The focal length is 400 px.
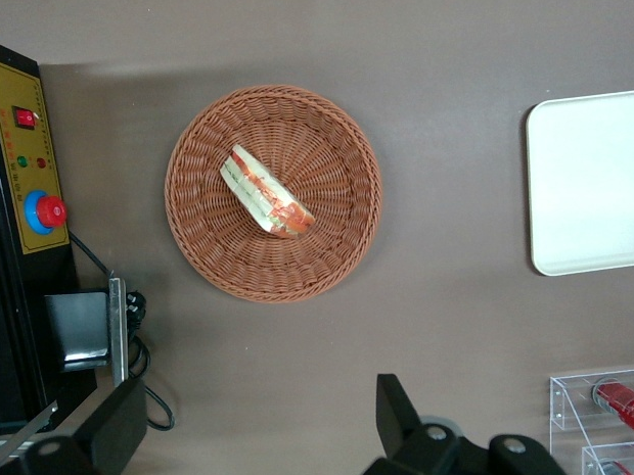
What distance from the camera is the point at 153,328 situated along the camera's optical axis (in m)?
0.613

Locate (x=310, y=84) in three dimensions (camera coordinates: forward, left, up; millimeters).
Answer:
(573, 9, 221)

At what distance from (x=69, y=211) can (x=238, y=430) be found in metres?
0.428

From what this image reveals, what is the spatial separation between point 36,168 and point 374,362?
55.1cm

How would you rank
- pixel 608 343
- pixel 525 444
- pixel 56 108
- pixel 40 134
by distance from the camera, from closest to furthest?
1. pixel 525 444
2. pixel 40 134
3. pixel 56 108
4. pixel 608 343

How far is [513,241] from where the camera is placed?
0.612 meters

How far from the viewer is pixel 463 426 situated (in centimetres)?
64.8

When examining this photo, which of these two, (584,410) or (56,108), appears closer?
(56,108)

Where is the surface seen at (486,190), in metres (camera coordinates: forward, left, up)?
(0.601, -0.258, 0.072)

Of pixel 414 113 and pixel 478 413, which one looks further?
pixel 478 413

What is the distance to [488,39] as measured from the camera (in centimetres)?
57.3

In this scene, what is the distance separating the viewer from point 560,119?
58.9cm

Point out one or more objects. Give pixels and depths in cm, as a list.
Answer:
- basket [195,226]: 56.9 cm
- tray [590,185]: 60.3 cm

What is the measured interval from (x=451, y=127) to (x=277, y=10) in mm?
300

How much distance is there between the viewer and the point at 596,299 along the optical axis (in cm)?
62.8

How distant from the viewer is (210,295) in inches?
23.99

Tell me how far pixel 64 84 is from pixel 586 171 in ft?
2.555

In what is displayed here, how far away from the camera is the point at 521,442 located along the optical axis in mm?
97
